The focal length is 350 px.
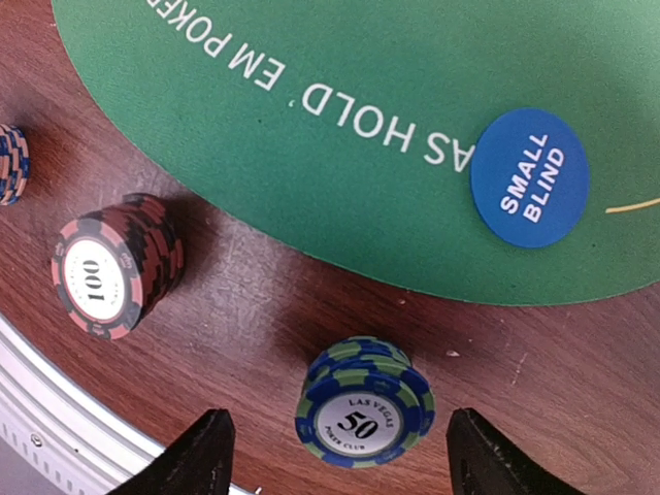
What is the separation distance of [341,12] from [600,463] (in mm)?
259

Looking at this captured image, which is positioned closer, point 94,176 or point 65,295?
point 65,295

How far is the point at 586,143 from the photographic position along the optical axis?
0.10m

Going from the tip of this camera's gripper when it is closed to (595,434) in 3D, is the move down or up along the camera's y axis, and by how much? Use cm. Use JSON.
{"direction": "down", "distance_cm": 4.6}

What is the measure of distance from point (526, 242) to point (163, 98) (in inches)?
5.47

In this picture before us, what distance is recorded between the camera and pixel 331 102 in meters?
0.11

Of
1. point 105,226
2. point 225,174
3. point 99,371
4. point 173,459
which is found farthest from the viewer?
point 99,371

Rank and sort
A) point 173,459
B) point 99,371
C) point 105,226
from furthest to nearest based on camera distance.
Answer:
point 99,371 → point 105,226 → point 173,459

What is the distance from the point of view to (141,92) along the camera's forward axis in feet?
0.36

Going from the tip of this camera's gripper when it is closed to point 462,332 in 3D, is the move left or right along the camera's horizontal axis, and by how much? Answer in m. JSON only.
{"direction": "right", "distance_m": 0.046}

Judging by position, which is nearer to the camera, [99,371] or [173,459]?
[173,459]

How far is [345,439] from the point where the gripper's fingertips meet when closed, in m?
0.009

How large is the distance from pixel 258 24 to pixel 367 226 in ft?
0.26

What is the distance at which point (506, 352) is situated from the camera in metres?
0.12

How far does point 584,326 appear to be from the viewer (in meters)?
0.12

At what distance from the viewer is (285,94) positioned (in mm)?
107

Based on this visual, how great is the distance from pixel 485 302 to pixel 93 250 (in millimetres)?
131

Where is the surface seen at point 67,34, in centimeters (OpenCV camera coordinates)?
(-12.0, -9.4, 10.4)

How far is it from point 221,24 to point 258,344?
0.392 ft

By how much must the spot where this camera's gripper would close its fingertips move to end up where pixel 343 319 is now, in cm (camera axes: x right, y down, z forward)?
(0.2, -2.8, 3.1)

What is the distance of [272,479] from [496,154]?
17.0 cm

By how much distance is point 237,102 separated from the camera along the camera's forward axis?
10.9 centimetres

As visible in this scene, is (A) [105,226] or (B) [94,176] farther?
(B) [94,176]

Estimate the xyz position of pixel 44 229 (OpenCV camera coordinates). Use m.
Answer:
(-0.135, -0.007, 0.124)

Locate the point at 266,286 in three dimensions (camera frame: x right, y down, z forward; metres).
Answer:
(-0.024, 0.015, 0.123)

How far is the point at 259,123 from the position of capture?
0.11 metres

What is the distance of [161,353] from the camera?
0.430ft
